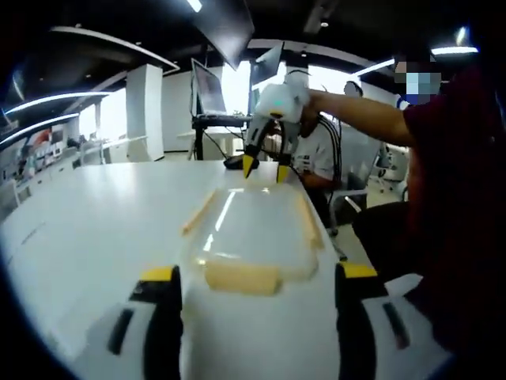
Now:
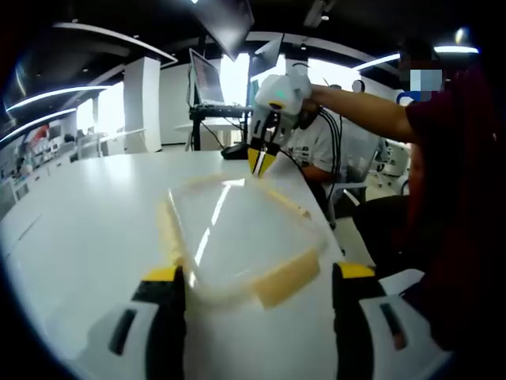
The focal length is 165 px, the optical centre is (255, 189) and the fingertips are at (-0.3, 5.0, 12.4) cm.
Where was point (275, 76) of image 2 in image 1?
[274, 85]
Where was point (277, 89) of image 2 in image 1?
[277, 97]
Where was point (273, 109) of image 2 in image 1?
[273, 118]
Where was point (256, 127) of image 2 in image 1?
[254, 134]
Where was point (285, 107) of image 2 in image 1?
[285, 115]
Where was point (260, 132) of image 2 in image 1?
[257, 139]
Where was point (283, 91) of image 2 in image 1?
[283, 99]
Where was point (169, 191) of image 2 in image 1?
[173, 199]
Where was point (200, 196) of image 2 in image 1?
[204, 204]
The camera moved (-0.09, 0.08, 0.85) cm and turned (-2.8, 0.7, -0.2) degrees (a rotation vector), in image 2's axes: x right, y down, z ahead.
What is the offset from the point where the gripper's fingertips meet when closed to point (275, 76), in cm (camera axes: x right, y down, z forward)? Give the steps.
Match in image 1: (274, 85)
Lens distortion: too large to triangulate
Estimated depth ≈ 22.4 cm
Right of the camera ≈ 3.3 cm
Down from the camera ≈ -18.5 cm
Offset = (right, down, depth) − fingertips = (3.3, -18.5, 22.4) − (-0.3, 5.0, 12.4) = (3.6, -23.5, 10.0) cm
Between the fingers? no
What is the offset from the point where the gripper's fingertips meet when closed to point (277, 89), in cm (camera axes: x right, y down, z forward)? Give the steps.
Match in image 1: (277, 97)
Lens distortion: too large to triangulate
Estimated depth ≈ 22.6 cm
Right of the camera ≈ 3.5 cm
Down from the camera ≈ -15.9 cm
Offset = (right, down, depth) − fingertips = (3.5, -15.9, 22.6) − (-0.3, 5.0, 12.4) = (3.8, -20.9, 10.2) cm
Between the fingers? no
